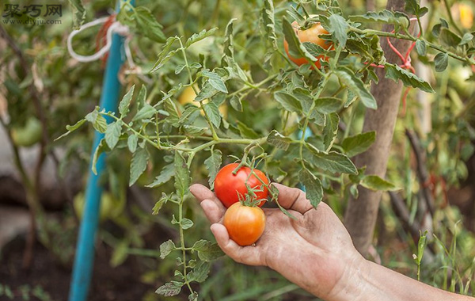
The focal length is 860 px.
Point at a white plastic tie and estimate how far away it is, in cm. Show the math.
Pixel: (108, 42)
Edge pixels: (67, 45), (130, 37)
Apparent size = √((130 - 67)² + (45 - 37)²) = 64 px
Actual size ≈ 10.9 cm
Distance = focal length · actual size / apparent size = 860 · 10.9 / 64 = 146.5 cm
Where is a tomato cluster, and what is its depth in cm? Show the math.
Pixel: (238, 210)
Edge pixels: (237, 163), (248, 245)
Apparent size = √((248 - 237)² + (245 - 163)²) = 83 px
Actual size ≈ 10.3 cm
Distance = focal length · actual size / apparent size = 860 · 10.3 / 83 = 106.7 cm
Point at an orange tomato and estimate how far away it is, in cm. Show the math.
Pixel: (309, 38)
Edge pixels: (294, 62), (321, 24)
Apparent size = √((321 - 294)² + (62 - 24)²) = 47 px
Actual size ≈ 5.9 cm
Distance = focal length · actual size / apparent size = 860 · 5.9 / 47 = 108.0 cm
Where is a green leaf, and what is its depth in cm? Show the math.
Pixel: (383, 18)
Edge pixels: (349, 17), (408, 19)
Apparent size = √((408 - 349)² + (19 - 17)²) = 59 px
Actual size ≈ 7.2 cm
Distance = focal length · actual size / apparent size = 860 · 7.2 / 59 = 104.9 cm
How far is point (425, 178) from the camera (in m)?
1.67
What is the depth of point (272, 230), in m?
1.12
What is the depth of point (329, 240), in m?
1.12
